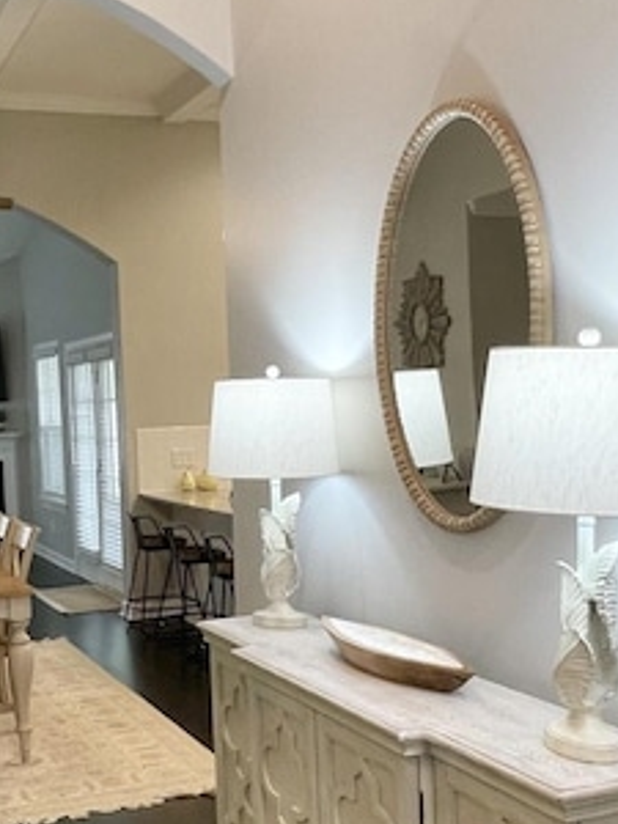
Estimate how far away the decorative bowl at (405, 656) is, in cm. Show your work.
Edge pixels: (324, 630), (471, 673)
Actual span ~ 32.4 cm
Span in pixels = sqrt((471 - 324)**2 + (673 - 630)**2) = 153 px
Focal length ~ 1080 px
Distance from the camera = focal length * actual span / span in pixels = 1080 * 32.4 / 153 = 228.7 cm
